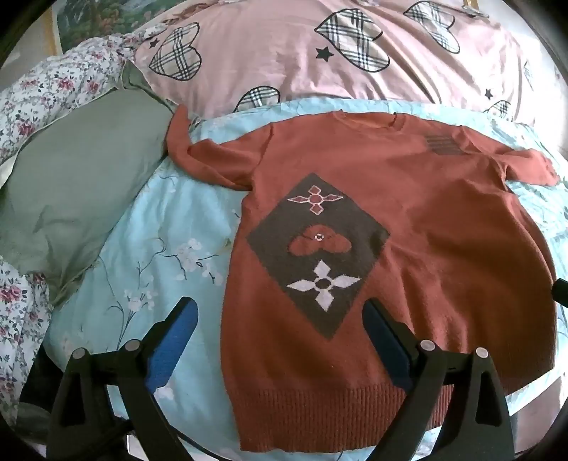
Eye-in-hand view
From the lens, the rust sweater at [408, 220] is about twenty-six centimetres away.
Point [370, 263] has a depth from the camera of twenty-two centimetres.
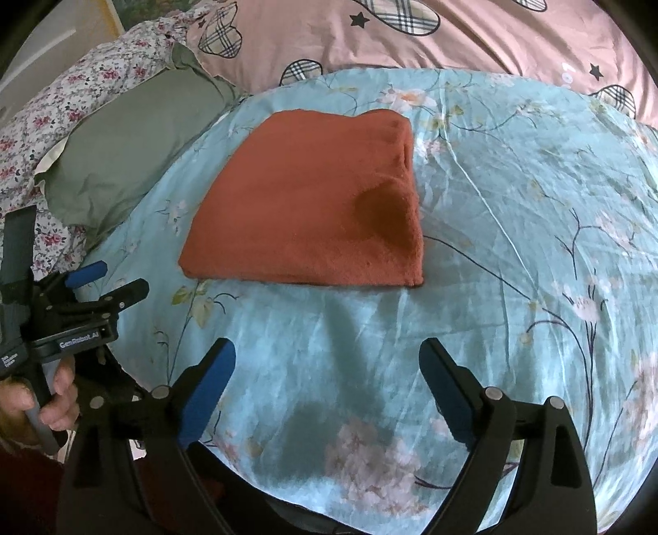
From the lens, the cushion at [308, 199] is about twenty-two centimetres away.
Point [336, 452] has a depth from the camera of twelve centimetres.
